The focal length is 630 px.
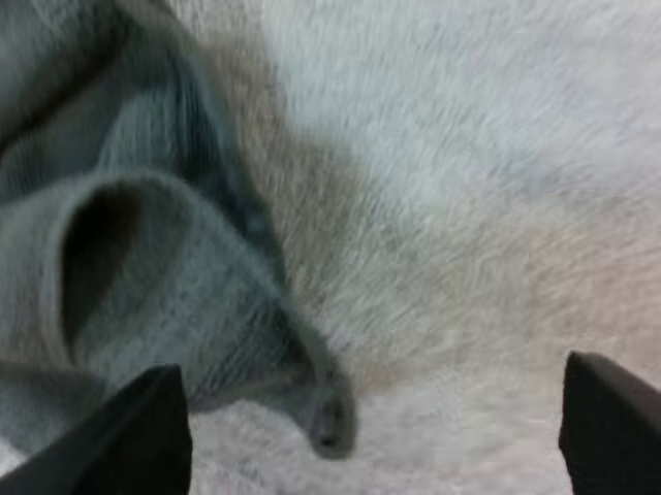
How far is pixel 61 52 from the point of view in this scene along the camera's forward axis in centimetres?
16.3

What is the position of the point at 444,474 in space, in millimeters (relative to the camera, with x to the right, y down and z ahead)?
(32, 65, 187)

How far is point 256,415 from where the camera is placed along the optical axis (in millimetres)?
216

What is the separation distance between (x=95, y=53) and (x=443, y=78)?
9.6 centimetres

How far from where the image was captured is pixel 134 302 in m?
0.15

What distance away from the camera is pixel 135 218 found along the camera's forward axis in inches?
6.17

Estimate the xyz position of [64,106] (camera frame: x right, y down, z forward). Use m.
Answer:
(-0.072, -0.040, 0.167)

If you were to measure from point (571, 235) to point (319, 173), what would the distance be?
3.10 inches

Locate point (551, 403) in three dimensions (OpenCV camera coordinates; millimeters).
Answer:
(58, 40, 174)

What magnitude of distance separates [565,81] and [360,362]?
101 mm

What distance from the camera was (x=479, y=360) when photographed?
182 mm

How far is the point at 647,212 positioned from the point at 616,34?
48mm

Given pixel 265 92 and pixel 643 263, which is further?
pixel 265 92

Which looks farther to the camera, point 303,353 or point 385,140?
point 385,140

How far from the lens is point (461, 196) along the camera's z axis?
18.4 cm

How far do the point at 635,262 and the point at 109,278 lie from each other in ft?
0.44

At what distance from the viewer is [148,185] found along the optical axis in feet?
0.51

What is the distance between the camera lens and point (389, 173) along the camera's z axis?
193 millimetres

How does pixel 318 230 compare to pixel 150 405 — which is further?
pixel 318 230

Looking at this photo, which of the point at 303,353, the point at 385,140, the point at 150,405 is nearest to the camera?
the point at 150,405

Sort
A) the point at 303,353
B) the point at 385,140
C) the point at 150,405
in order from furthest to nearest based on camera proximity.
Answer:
the point at 385,140 → the point at 303,353 → the point at 150,405

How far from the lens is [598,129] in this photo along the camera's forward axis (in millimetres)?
168
